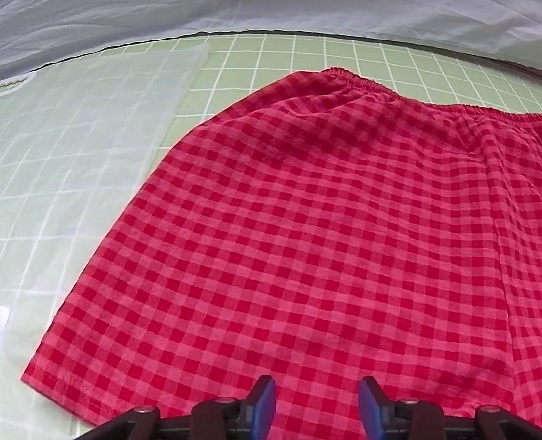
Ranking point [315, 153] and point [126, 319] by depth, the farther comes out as point [315, 153].
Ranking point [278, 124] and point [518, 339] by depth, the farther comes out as point [278, 124].
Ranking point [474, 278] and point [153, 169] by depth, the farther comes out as point [153, 169].
